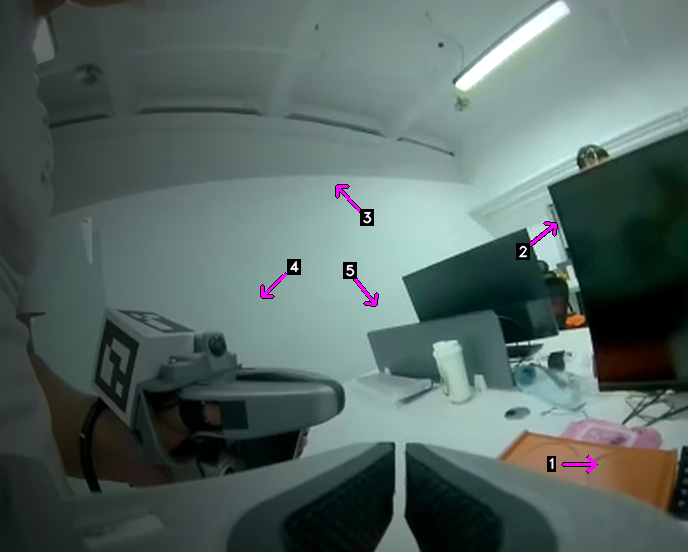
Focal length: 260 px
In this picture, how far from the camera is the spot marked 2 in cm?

Its depth is about 284 centimeters.

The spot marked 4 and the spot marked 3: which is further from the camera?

Looks like the spot marked 3.

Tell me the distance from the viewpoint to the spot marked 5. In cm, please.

That's 246 centimeters.

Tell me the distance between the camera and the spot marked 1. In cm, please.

It's about 19 centimeters away.

